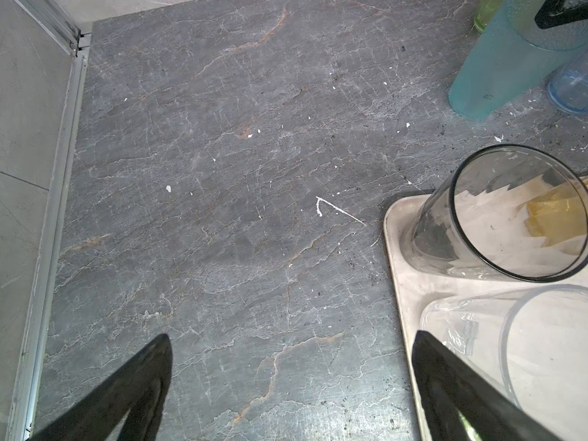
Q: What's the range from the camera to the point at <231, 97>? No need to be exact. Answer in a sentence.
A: Measured from the camera, the point at <231, 97> is 36 centimetres away.
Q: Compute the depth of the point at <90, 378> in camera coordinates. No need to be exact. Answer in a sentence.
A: In camera coordinates, the point at <90, 378> has a depth of 29 centimetres.
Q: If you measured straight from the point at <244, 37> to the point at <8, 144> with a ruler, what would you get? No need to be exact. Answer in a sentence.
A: The distance separating the point at <244, 37> and the point at <8, 144> is roughly 38 centimetres.
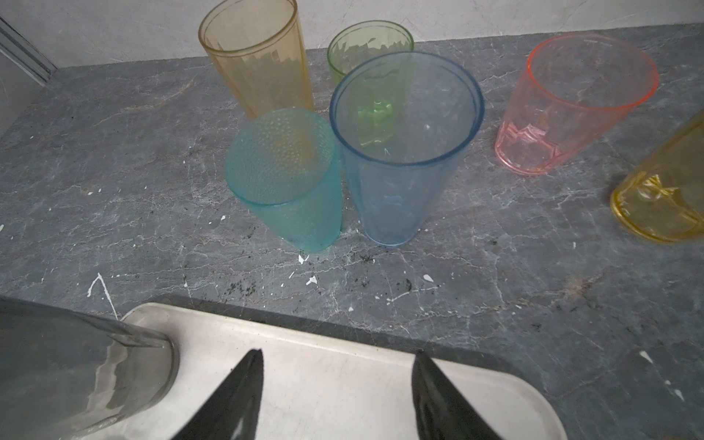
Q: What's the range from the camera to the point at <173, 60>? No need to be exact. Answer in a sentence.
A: Measured from the camera, the point at <173, 60> is 45 centimetres away.
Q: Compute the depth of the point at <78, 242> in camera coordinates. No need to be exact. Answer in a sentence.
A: In camera coordinates, the point at <78, 242> has a depth of 31 centimetres.
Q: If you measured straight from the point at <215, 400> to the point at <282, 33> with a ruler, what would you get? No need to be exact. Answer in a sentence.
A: The distance separating the point at <215, 400> and the point at <282, 33> is roughly 21 centimetres.
